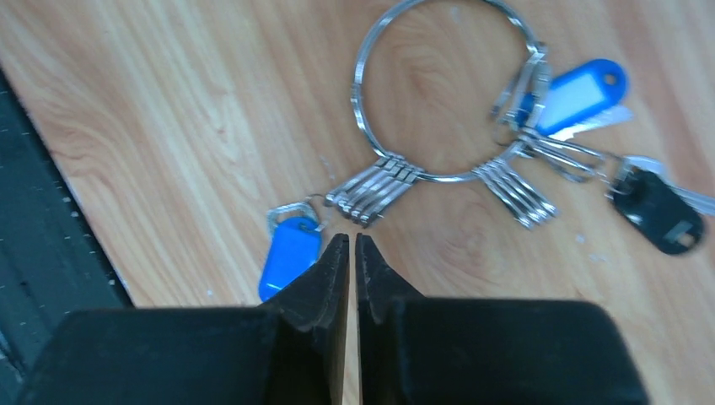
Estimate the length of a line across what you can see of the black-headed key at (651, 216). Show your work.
Actual span: about 2.2 cm
Edges: (639, 231), (674, 192)
Apparent span = sqrt((674 - 639)^2 + (231 - 192)^2) = 52 px
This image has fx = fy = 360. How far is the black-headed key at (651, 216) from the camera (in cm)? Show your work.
Depth = focal length * actual span / apparent span = 360 * 2.2 / 52 = 15.2 cm
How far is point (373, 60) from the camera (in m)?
0.16
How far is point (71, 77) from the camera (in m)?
0.17
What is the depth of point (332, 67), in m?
0.16
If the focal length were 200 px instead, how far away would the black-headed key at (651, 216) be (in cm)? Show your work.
Depth = focal length * actual span / apparent span = 200 * 2.2 / 52 = 8.5 cm
